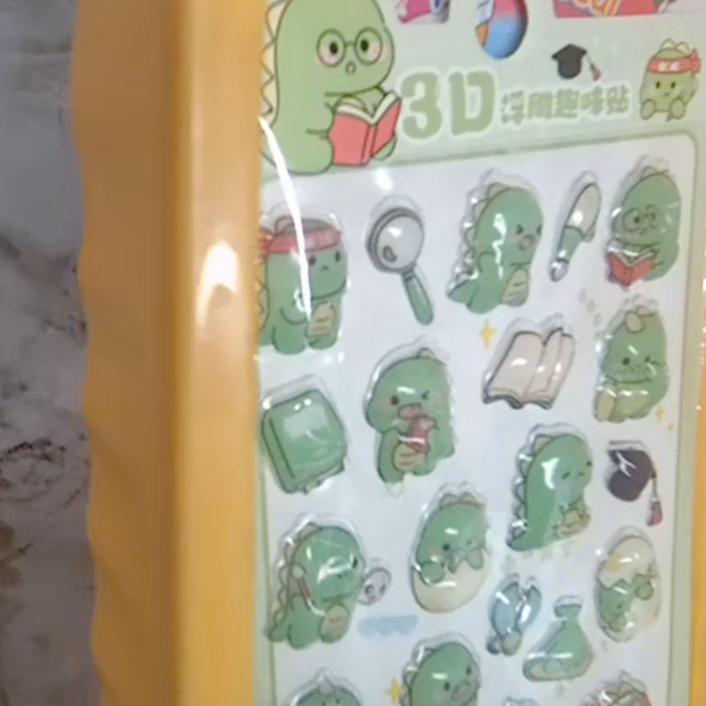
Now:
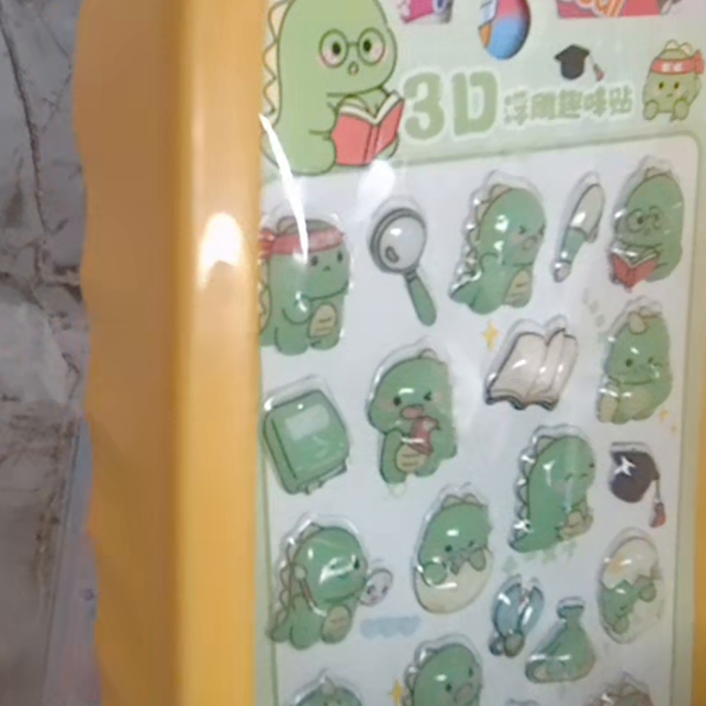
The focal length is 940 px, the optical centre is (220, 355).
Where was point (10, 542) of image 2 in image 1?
[79, 570]
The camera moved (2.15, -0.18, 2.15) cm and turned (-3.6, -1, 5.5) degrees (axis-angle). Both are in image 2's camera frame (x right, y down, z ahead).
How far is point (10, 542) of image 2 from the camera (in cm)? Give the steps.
Same point in image 1: (79, 570)
Lens distortion: small, but non-square pixels can throw off triangulation
Depth by eye ≈ 21.8 cm
